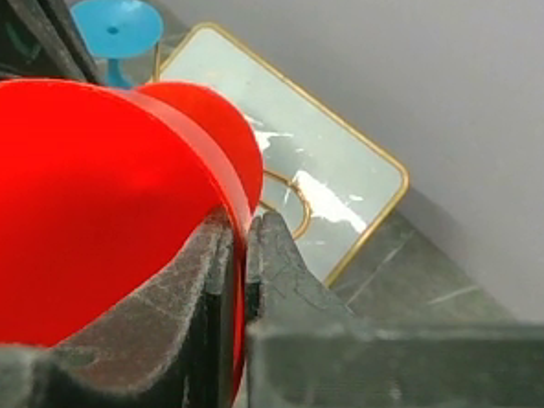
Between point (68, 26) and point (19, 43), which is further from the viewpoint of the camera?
point (68, 26)

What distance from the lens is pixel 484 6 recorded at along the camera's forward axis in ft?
1.99

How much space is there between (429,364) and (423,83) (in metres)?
0.70

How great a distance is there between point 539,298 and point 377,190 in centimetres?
20.3

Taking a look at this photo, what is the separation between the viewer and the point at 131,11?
0.56 meters

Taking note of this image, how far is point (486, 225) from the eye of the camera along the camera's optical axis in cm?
74.0

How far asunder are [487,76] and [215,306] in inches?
23.40

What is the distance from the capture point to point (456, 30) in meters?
0.64

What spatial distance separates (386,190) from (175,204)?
1.750 ft

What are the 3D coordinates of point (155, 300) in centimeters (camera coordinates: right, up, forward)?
(-1.5, -1.2, 9.6)

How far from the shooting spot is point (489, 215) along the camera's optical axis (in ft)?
2.39

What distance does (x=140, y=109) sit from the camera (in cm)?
14.6

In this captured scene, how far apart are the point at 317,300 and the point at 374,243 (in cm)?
72.0

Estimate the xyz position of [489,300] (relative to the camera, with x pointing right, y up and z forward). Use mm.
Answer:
(232, -102, 780)

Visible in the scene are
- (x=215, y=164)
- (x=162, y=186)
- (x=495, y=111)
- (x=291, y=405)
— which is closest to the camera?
(x=291, y=405)

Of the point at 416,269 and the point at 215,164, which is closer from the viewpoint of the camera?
the point at 215,164

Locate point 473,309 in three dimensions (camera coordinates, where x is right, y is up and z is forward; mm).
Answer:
(212, -110, 772)

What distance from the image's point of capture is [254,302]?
3.90 inches

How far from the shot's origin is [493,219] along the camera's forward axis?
0.73 m

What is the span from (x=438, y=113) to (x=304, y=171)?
14.6cm

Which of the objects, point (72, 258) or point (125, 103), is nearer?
point (125, 103)

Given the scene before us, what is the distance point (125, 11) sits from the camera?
0.56 meters

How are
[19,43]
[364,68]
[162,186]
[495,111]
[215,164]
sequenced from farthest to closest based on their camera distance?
[364,68]
[495,111]
[19,43]
[162,186]
[215,164]
